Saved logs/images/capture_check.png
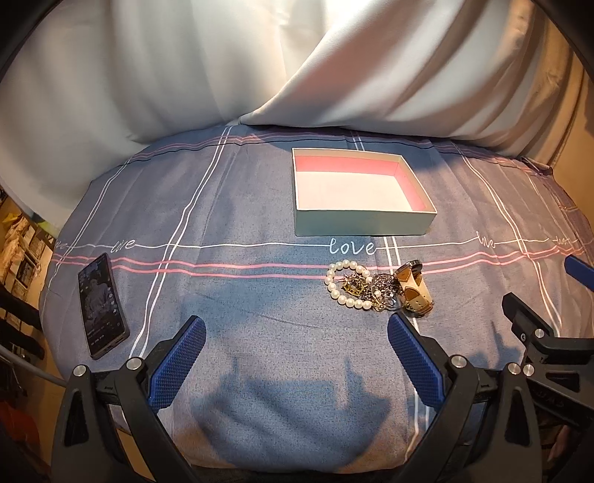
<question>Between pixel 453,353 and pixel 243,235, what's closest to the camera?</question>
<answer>pixel 453,353</answer>
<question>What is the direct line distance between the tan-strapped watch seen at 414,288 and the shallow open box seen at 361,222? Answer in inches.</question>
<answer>4</answer>
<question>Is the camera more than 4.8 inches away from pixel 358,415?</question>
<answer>yes</answer>
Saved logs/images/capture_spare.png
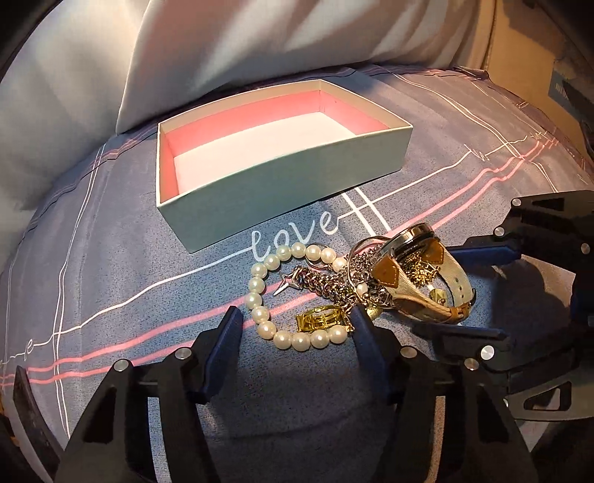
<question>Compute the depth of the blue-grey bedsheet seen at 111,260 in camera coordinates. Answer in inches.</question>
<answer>6</answer>
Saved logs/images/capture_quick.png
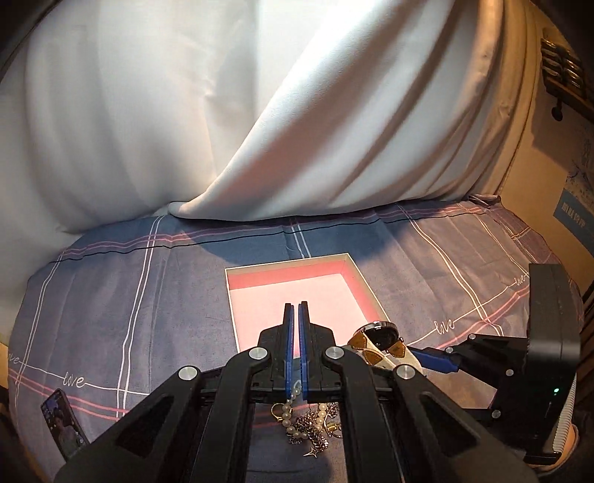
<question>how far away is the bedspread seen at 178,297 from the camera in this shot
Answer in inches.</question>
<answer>13</answer>
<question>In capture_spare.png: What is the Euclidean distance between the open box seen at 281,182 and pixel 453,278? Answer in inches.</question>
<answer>5</answer>
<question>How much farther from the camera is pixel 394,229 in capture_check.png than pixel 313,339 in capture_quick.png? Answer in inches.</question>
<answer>8</answer>
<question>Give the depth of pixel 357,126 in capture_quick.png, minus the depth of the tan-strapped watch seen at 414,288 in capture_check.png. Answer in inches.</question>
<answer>2</answer>
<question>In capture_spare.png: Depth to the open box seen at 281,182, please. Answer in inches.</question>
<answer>6</answer>
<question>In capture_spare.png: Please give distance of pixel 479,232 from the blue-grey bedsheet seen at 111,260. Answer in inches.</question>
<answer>12</answer>
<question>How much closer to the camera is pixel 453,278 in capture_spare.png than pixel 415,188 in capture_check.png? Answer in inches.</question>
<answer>8</answer>
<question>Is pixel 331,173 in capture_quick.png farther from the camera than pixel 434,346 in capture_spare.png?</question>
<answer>yes</answer>
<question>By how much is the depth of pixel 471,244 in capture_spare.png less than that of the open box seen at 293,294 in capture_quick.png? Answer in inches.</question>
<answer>10</answer>
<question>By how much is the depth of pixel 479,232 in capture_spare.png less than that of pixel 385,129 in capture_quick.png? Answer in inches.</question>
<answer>6</answer>
